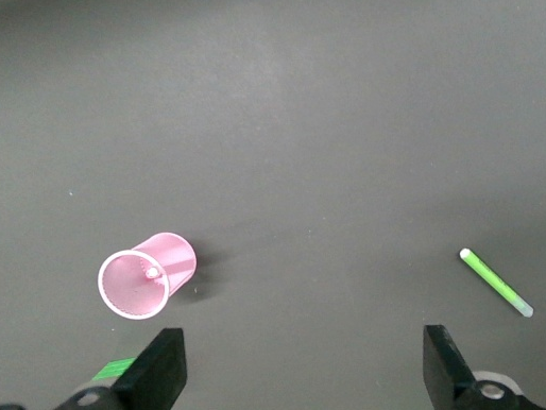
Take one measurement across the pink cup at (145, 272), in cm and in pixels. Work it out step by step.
Physical size ≈ 12.6 cm
Endpoints: (110, 308), (181, 237)
Apparent size = √((181 − 110)² + (308 − 237)²) = 100 px
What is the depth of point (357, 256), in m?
0.58
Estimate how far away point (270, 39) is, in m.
0.54
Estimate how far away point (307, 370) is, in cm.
61.8
